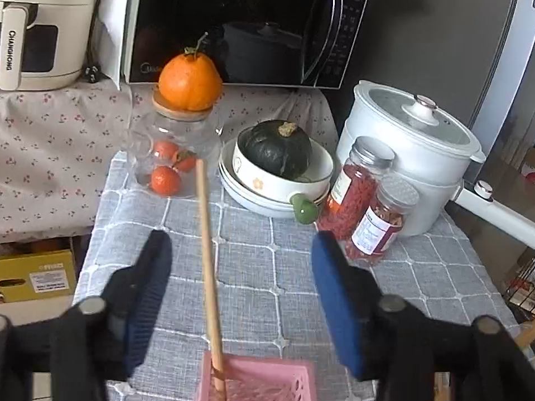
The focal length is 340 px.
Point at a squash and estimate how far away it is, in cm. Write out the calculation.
Position in the image: (275, 145)
Edge pixels: (247, 129), (309, 162)
Size in pixels = sqrt((309 - 247)**2 + (162 - 129)**2) = 70 px
Physical size ~ 10.0 cm
Depth = focal length * physical size / size in pixels = 340 * 10.0 / 70 = 48.6 cm
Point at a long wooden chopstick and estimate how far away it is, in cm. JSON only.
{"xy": [216, 377], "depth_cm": 18.9}
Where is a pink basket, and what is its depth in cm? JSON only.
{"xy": [272, 395], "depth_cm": 21.7}
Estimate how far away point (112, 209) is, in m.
0.432
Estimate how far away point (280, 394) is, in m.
0.214
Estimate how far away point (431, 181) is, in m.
0.426
